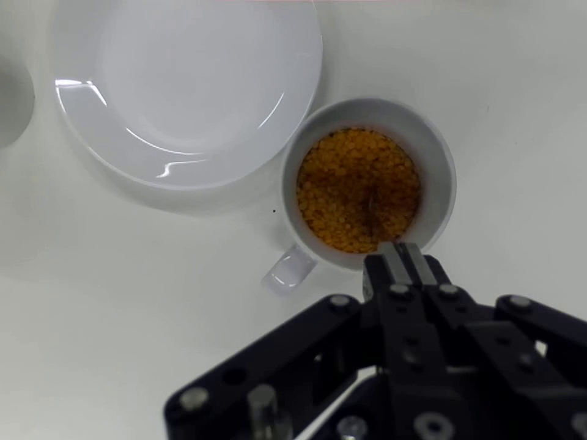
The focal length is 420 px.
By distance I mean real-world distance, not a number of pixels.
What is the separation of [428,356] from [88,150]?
0.29m

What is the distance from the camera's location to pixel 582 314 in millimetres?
291

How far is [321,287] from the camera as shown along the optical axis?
304 millimetres

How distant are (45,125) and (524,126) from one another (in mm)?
348

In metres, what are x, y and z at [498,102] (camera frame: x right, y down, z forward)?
(0.147, -0.085, 0.293)

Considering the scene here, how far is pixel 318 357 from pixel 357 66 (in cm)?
24.8

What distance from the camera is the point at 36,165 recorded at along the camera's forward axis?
0.32 m

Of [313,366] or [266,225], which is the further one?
[266,225]

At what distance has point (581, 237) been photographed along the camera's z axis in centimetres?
29.0

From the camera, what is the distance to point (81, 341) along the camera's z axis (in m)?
0.32

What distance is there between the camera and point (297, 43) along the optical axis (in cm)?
29.5

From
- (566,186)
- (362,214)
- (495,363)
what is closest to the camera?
(495,363)

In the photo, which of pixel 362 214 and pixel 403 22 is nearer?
pixel 362 214

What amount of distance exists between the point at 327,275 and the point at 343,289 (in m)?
0.01

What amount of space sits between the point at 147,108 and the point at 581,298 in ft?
1.12

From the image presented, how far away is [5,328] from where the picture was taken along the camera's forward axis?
321mm

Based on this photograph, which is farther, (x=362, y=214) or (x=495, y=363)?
(x=362, y=214)

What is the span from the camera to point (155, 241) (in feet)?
1.02

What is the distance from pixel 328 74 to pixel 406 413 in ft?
0.89

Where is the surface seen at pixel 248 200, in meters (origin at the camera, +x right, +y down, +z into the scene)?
(-0.032, -0.014, 0.307)

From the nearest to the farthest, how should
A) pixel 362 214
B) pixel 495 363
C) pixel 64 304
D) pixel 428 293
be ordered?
pixel 495 363, pixel 428 293, pixel 362 214, pixel 64 304

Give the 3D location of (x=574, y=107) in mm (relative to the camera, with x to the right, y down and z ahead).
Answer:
(201, -80, 289)

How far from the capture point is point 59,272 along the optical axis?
317 millimetres
